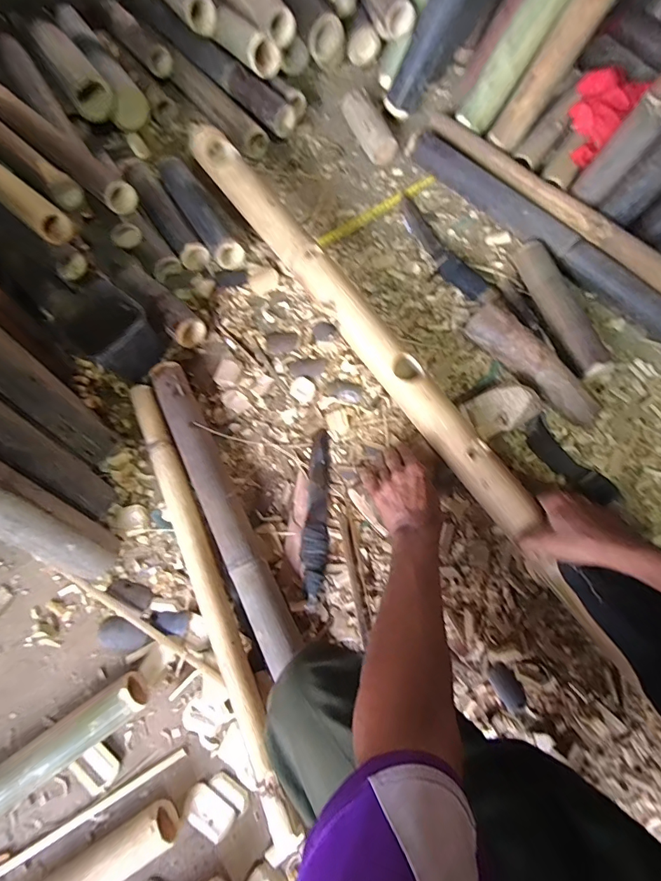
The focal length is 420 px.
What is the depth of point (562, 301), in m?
0.70
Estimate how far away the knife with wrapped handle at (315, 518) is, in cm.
66.2
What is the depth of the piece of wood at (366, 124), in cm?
87.3
